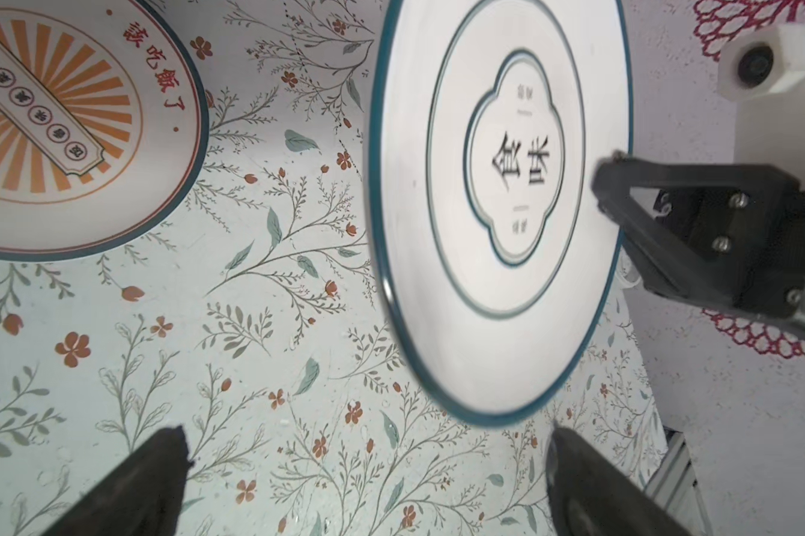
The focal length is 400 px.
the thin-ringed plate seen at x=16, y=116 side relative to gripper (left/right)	left
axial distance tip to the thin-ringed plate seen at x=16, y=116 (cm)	17.1
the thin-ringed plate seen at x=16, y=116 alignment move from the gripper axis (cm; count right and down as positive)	[-19.6, -3.4]
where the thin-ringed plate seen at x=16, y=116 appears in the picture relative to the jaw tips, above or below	above
